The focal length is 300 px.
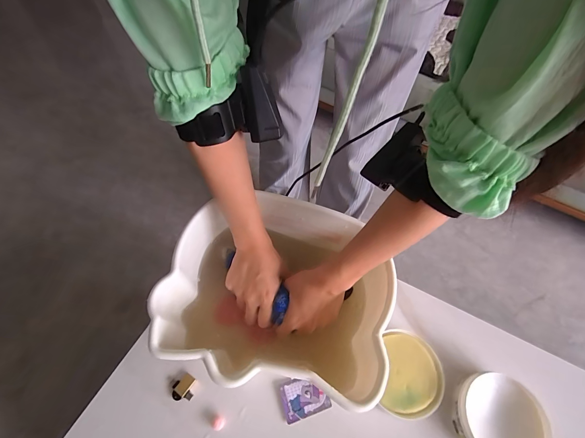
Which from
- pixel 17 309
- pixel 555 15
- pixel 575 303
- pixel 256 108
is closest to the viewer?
pixel 555 15

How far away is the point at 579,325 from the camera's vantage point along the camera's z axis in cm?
87.6

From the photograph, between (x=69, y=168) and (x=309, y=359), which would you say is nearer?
(x=309, y=359)

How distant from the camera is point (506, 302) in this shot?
90.9 centimetres

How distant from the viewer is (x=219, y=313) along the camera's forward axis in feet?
1.33

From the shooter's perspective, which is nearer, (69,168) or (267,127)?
(267,127)

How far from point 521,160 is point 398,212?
0.322 feet

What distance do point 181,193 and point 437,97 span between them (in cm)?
89.1

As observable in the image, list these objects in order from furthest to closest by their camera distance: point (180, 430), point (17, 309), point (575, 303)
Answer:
1. point (575, 303)
2. point (17, 309)
3. point (180, 430)

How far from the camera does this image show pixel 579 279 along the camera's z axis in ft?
3.21

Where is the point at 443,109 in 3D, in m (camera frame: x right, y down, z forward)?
(0.115, -0.083, 0.225)

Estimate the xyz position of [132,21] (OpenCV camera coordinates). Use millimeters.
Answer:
(-119, -148, 221)

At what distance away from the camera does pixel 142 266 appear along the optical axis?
0.87 m

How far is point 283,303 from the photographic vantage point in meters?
0.37

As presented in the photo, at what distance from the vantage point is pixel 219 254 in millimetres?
428

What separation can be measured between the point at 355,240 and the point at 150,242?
78.8 centimetres

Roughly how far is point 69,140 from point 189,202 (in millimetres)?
641

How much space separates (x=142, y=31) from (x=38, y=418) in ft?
2.85

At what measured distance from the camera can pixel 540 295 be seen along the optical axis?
0.94 m

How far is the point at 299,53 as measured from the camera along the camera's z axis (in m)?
0.42

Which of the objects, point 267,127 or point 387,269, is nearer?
point 267,127

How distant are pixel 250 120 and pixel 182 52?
81 mm

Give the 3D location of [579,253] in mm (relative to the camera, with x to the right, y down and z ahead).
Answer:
(1022, 122, 1050)
